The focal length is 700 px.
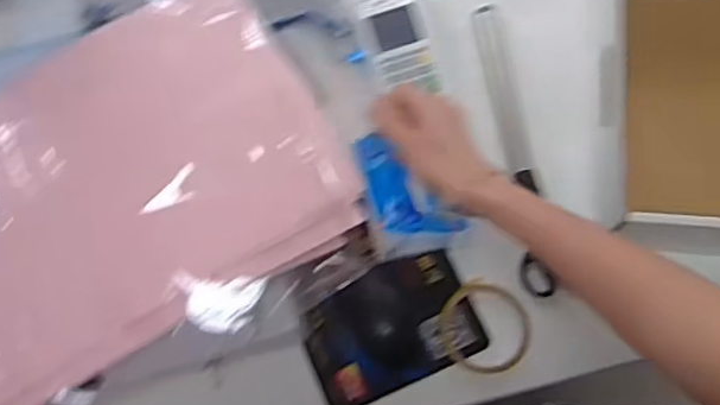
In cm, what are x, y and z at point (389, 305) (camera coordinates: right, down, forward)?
(2.9, 10.1, 68.4)

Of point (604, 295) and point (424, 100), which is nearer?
point (604, 295)

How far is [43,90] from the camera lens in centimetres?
58.3

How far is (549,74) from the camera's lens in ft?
2.50

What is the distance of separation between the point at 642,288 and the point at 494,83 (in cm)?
37.8

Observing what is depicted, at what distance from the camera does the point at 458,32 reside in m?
0.77

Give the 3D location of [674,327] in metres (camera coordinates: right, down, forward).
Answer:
(0.191, 0.076, 0.419)

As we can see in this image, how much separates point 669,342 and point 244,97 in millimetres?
359

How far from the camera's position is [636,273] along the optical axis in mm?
438

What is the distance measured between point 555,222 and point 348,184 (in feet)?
0.55

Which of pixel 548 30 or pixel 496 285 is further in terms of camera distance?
pixel 548 30

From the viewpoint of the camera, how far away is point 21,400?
1.664 feet

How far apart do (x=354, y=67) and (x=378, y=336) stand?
0.950ft

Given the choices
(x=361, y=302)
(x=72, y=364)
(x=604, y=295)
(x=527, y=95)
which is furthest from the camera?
(x=527, y=95)

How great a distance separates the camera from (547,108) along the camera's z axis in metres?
0.75

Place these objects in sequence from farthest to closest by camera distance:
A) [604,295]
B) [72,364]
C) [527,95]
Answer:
1. [527,95]
2. [72,364]
3. [604,295]

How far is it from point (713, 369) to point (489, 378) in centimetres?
29.8

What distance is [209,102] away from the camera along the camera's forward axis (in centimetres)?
56.7

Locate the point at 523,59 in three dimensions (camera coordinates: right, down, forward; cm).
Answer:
(18.1, -15.7, 77.0)

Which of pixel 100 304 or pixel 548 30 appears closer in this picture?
pixel 100 304

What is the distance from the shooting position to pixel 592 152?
2.375 ft

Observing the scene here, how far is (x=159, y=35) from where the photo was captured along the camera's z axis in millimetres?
575

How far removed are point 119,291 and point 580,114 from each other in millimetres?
494
